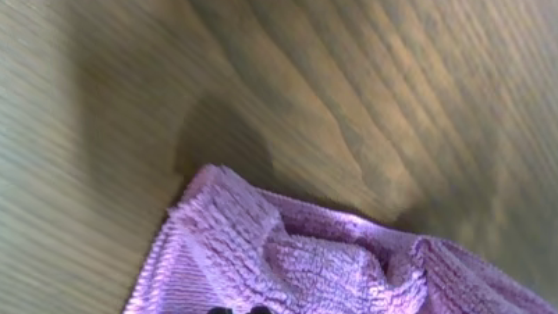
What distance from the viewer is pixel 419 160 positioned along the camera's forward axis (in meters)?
0.241

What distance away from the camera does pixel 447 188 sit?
0.260 meters

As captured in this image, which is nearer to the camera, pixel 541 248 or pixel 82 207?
pixel 82 207

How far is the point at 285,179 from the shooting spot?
199 mm

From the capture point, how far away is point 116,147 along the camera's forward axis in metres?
0.154

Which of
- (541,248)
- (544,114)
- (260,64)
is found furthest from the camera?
(541,248)

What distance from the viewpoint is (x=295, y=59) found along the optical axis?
185mm

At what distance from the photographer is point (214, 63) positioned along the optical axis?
0.546 ft

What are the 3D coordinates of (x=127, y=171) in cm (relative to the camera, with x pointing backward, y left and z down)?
(-15.9, 5.5, 0.5)

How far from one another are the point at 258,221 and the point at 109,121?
6.4 cm

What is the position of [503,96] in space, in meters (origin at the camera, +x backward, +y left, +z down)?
(-0.264, -0.123, -0.033)

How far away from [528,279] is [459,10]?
0.213 m

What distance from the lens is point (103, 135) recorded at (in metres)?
0.151

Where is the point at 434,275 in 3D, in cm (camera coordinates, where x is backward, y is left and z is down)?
(-20.4, -6.7, 5.2)

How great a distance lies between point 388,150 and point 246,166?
7.9 cm

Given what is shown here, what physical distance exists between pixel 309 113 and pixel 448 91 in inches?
3.36

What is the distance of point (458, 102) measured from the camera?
0.245 metres

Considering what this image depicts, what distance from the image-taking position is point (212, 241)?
0.509ft

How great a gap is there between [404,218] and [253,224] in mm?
112

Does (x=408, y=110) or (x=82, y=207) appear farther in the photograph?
(x=408, y=110)

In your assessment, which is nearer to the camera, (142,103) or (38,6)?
(38,6)

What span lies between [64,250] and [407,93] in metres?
0.166

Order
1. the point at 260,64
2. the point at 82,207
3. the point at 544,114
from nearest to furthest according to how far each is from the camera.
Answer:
the point at 82,207 < the point at 260,64 < the point at 544,114
